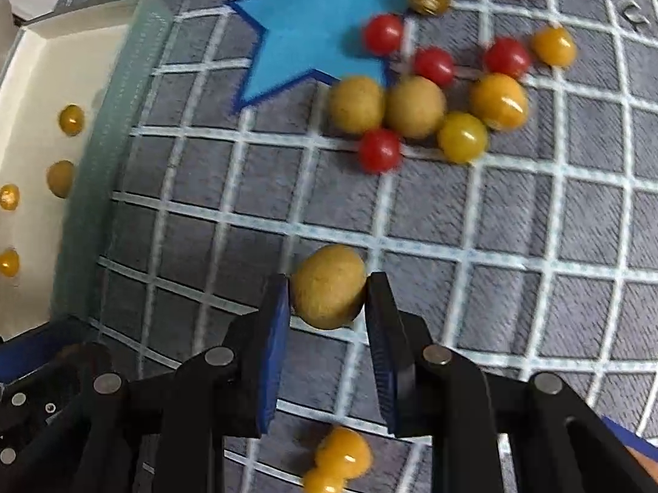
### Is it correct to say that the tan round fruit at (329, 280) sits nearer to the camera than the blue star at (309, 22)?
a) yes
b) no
a

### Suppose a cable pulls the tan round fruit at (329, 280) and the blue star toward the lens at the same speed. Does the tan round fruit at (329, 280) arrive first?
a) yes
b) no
a

